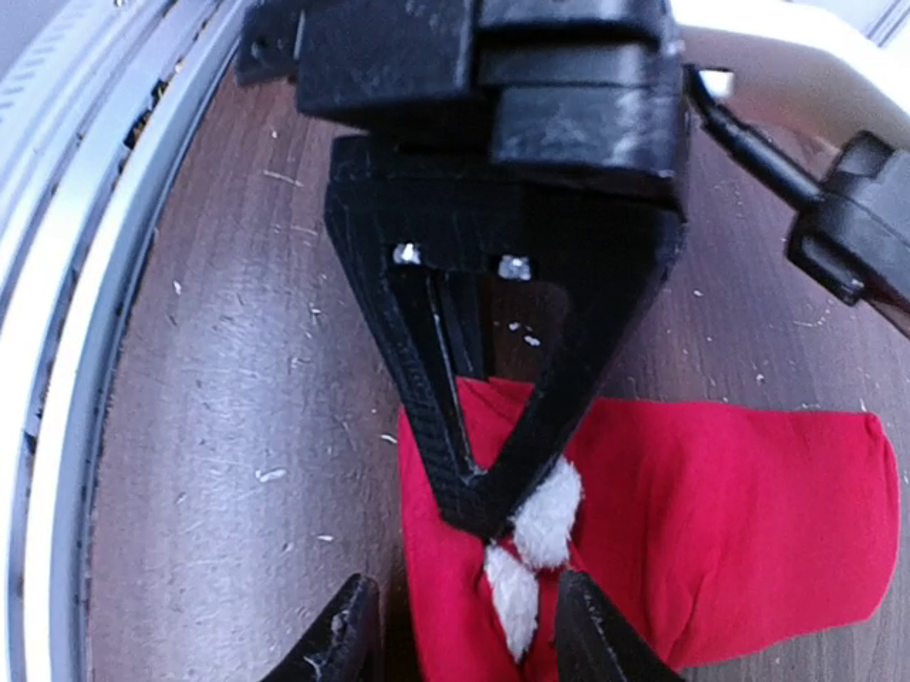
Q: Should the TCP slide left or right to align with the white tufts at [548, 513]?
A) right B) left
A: A
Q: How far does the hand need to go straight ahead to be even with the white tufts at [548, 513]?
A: 0.012 meters
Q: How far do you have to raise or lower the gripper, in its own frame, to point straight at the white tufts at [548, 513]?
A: up 0.013 meters
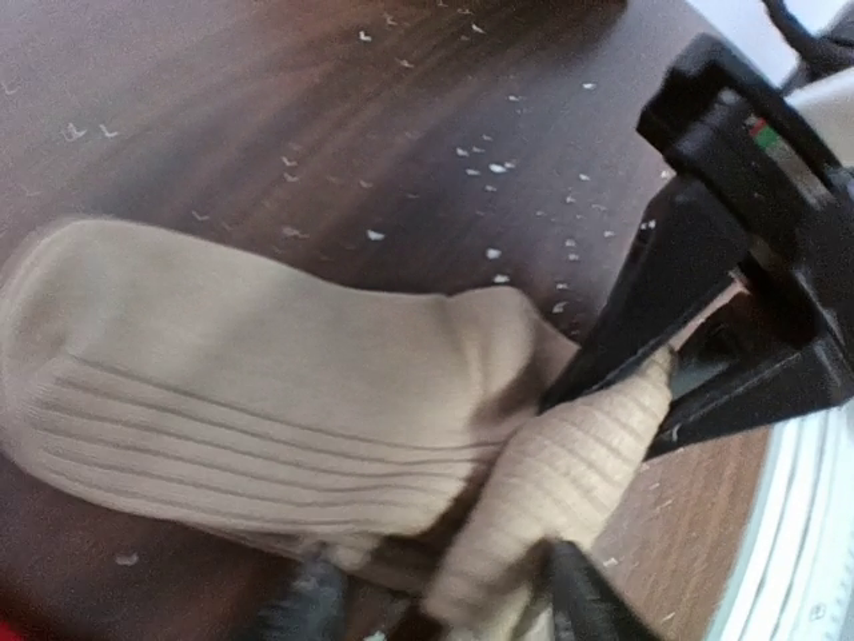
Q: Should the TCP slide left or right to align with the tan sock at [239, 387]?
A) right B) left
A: B
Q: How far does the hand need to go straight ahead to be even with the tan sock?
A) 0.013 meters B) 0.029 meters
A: B
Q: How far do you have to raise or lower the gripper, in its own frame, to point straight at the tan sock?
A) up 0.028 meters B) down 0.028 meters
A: A
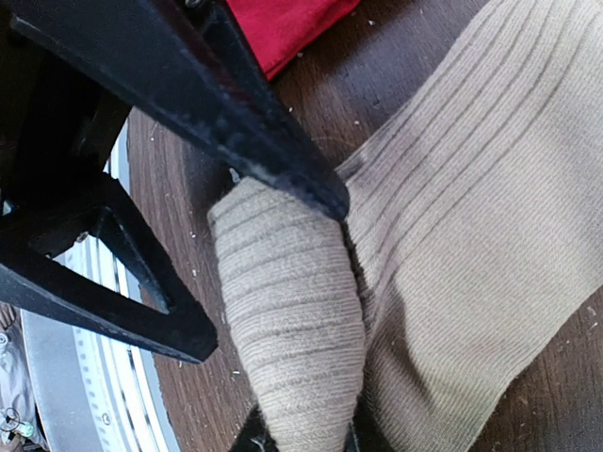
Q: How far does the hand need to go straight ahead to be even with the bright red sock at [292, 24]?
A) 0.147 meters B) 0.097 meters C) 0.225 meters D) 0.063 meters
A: D
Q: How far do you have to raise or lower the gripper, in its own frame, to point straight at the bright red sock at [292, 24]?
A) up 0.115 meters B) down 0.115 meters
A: A
